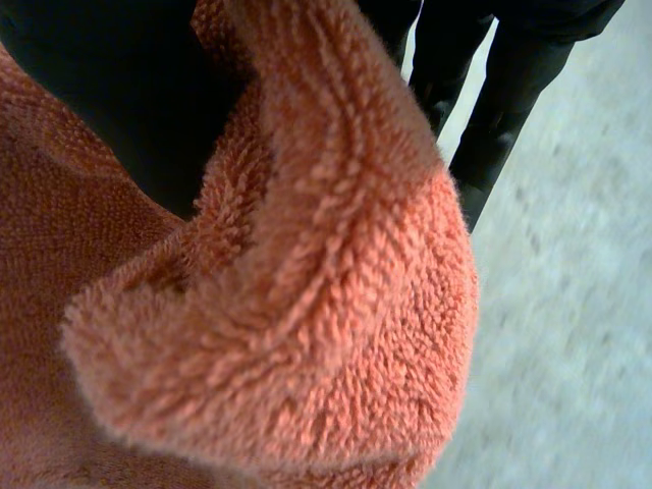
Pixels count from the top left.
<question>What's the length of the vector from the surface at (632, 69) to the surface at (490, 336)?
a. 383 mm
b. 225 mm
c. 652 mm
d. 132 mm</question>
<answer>c. 652 mm</answer>
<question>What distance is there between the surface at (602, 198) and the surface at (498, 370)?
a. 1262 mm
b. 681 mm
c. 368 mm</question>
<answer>c. 368 mm</answer>
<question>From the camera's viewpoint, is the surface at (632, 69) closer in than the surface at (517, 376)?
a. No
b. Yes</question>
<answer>a. No</answer>
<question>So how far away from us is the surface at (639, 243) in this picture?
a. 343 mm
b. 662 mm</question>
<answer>b. 662 mm</answer>
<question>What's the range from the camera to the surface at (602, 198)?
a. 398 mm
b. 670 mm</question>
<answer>b. 670 mm</answer>
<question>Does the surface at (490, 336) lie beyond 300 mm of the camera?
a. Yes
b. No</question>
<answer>a. Yes</answer>
